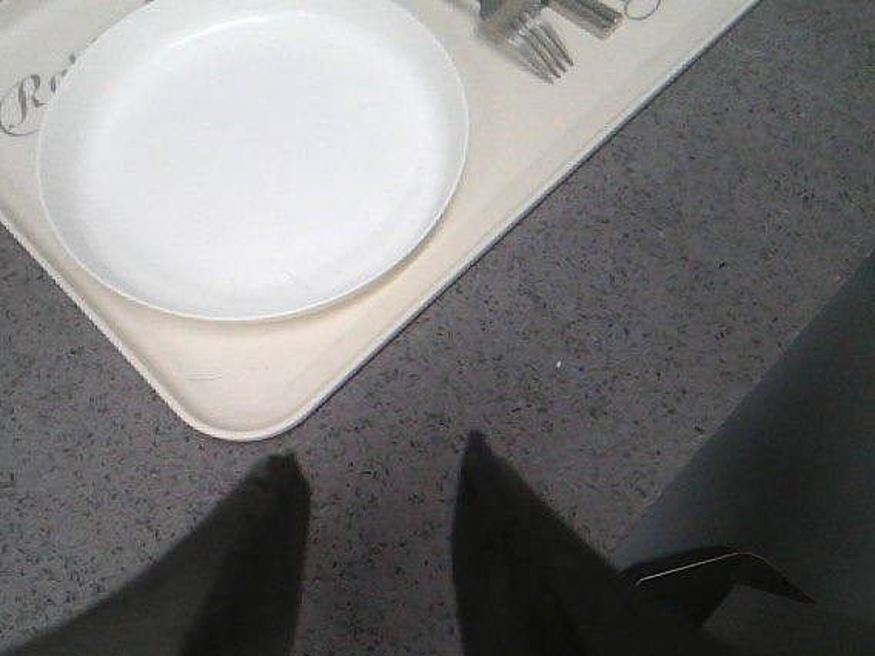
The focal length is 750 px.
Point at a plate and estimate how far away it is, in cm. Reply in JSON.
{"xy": [247, 157], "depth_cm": 33.9}
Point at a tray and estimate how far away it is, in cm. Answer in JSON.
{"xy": [244, 381], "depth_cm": 29.6}
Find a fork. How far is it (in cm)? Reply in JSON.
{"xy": [544, 53], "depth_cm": 35.9}
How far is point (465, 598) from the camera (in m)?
0.11
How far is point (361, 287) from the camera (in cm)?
30.0
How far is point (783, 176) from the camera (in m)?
0.32
